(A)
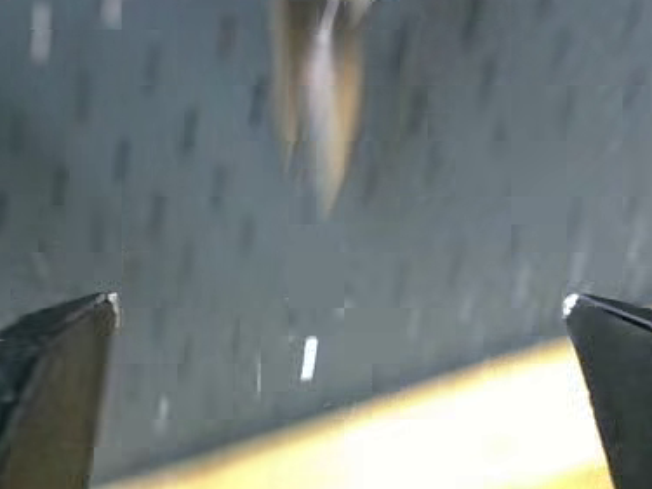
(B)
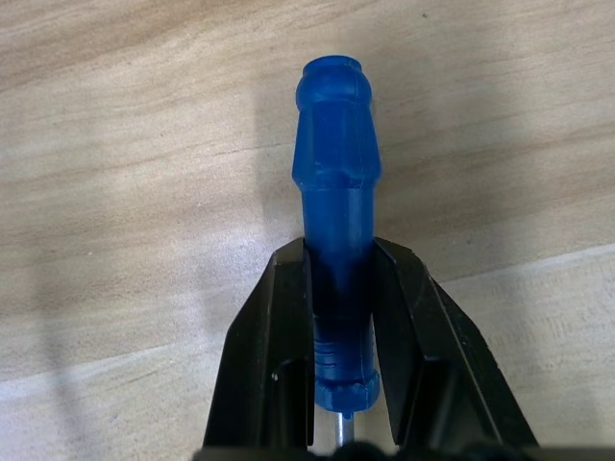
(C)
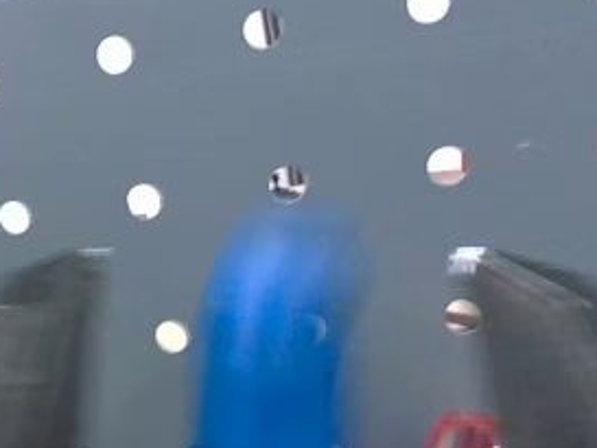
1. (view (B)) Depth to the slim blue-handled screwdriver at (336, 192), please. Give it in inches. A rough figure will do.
about 3 inches
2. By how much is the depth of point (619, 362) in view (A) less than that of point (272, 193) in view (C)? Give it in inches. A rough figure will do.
2 inches
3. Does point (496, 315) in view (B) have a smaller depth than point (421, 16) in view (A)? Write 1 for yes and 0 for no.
1
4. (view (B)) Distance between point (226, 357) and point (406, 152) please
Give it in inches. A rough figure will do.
about 3 inches
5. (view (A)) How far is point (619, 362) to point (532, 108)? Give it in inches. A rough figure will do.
about 6 inches
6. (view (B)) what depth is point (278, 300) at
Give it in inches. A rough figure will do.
about 3 inches
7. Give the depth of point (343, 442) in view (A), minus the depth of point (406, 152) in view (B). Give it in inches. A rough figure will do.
8 inches
